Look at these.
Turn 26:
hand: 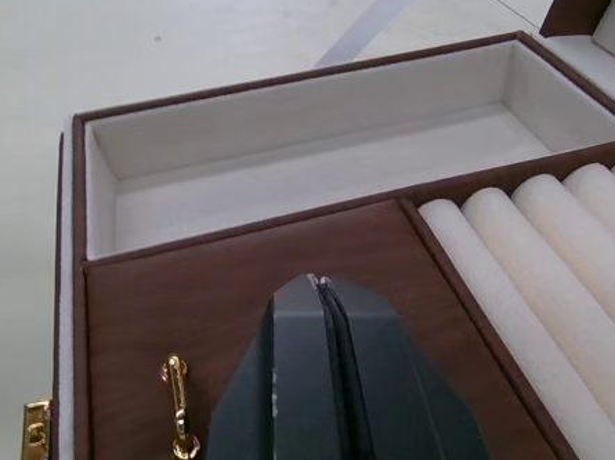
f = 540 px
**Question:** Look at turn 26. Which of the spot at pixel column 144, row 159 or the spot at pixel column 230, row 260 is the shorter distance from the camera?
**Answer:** the spot at pixel column 230, row 260

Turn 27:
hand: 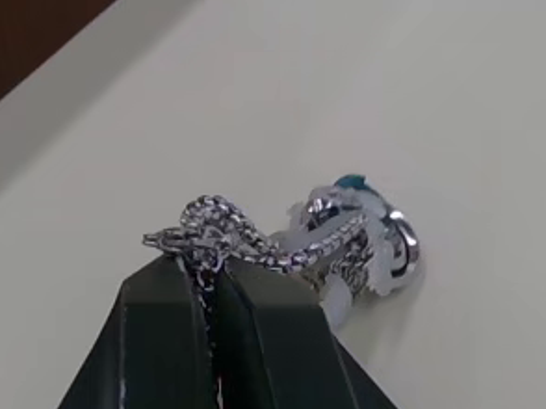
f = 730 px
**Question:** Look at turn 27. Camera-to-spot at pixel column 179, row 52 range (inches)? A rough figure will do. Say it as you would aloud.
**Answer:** seven inches

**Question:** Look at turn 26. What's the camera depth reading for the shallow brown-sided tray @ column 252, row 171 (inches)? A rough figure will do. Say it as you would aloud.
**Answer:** seven inches

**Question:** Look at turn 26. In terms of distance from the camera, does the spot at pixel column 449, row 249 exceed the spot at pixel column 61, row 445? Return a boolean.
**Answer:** true

